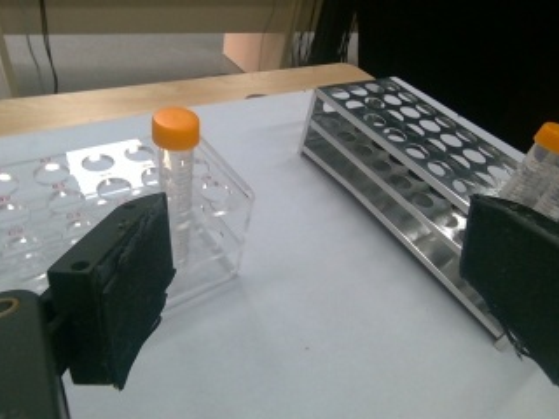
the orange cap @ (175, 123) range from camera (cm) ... 16.6
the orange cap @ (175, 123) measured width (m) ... 0.020
